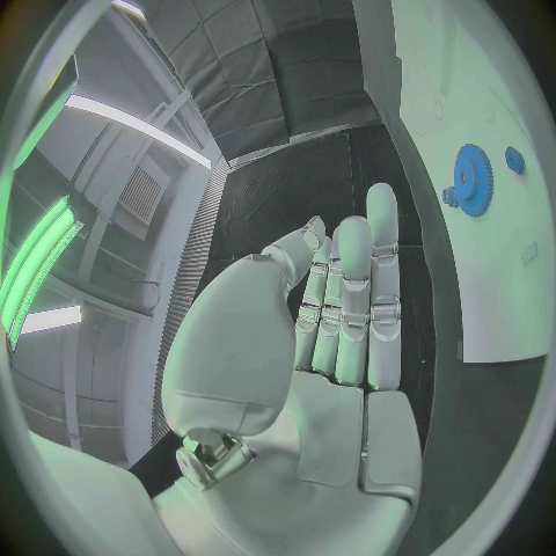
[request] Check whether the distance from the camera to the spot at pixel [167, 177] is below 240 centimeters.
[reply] Yes.
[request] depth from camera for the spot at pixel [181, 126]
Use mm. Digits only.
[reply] 1447
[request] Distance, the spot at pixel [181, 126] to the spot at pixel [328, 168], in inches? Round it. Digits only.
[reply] 78
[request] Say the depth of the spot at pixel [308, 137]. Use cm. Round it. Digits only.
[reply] 107
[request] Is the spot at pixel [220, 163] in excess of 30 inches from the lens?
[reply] Yes.
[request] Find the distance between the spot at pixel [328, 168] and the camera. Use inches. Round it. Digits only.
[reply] 36
